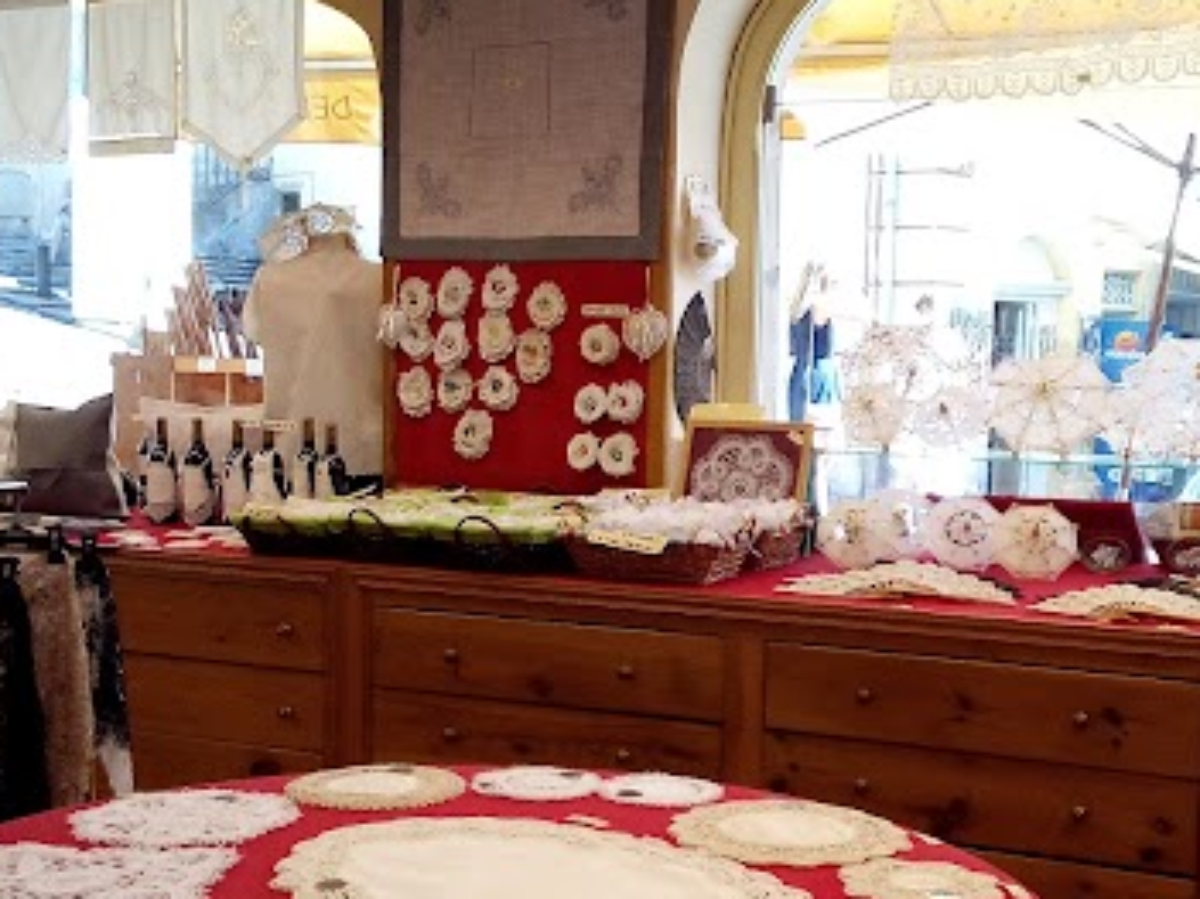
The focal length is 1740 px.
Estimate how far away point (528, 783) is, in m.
2.691
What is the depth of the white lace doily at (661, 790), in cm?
265.8
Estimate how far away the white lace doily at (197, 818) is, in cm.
246.7
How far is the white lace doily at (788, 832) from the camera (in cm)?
242.4
